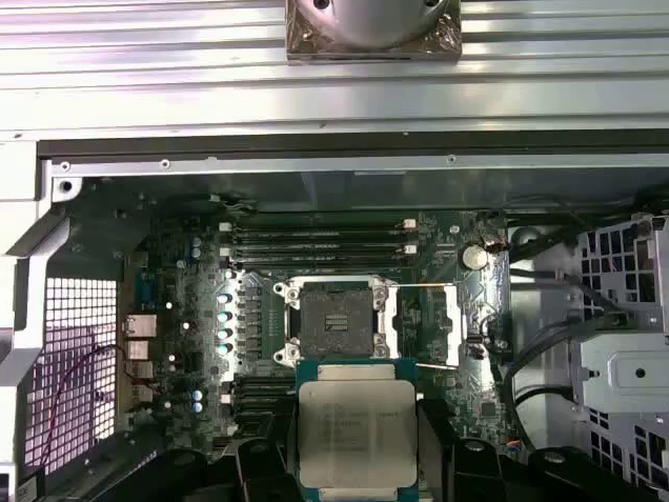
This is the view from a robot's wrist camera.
With the surface at [366, 136] set to zero depth, the surface at [538, 239] sits at 6.0 inches.
With the surface at [649, 302] set to zero depth, the surface at [355, 231] sits at 2.9 inches.
The distance from the camera to the surface at [156, 308] is 13.3 inches.
The surface at [378, 85] appears at a camera distance of 15.2 inches.
In camera coordinates, the surface at [489, 309] has a depth of 13.4 inches.
A straight line from the surface at [649, 302] to the surface at [366, 136] would be 8.8 inches long.
Measured in 3D, the distance from the surface at [156, 308] to the surface at [489, 309] is 10.7 inches.
